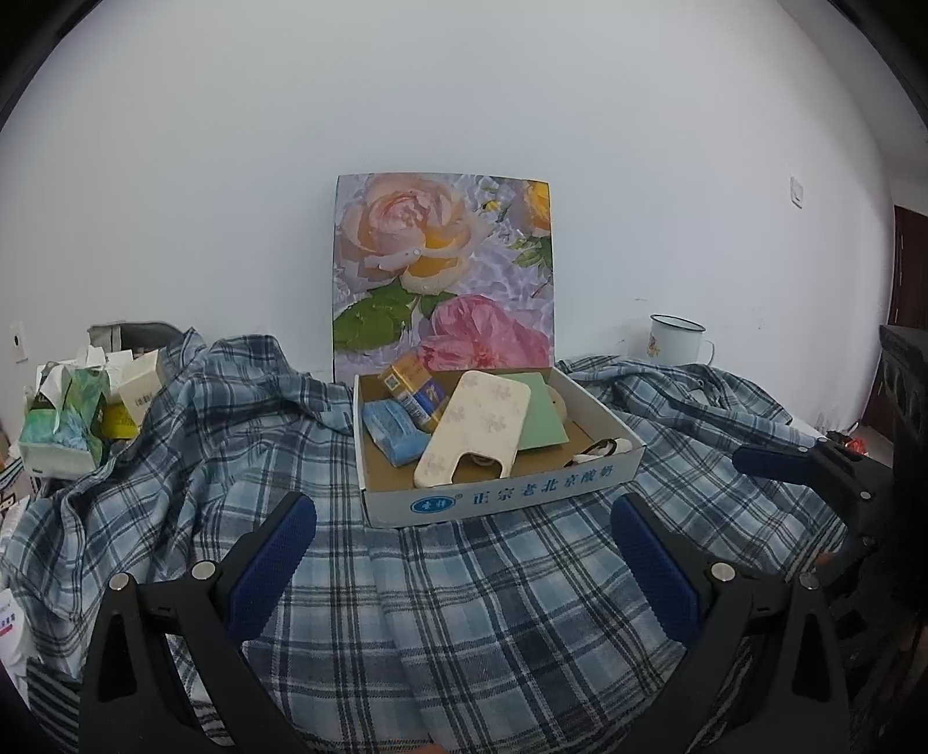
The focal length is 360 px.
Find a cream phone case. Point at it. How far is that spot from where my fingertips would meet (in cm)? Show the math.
Where the fingertips would meet: at (463, 484), depth ≈ 13.1 cm
Cream phone case: at (476, 430), depth ≈ 30.9 cm
Forward = object depth - fingertip depth = 30.9 - 13.1 = 17.8 cm
Right of the fingertips ≈ 1.1 cm
Down from the fingertips ≈ -0.1 cm
Straight-line distance = √(forward² + right² + down²) = √(17.8² + 1.1² + (-0.1)²) = 17.8 cm
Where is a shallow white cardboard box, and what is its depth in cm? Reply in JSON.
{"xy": [499, 499], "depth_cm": 25.3}
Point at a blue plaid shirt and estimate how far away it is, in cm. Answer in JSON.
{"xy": [441, 592], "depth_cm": 19.4}
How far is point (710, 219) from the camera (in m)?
0.583
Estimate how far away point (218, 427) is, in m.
0.313
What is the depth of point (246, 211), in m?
0.401
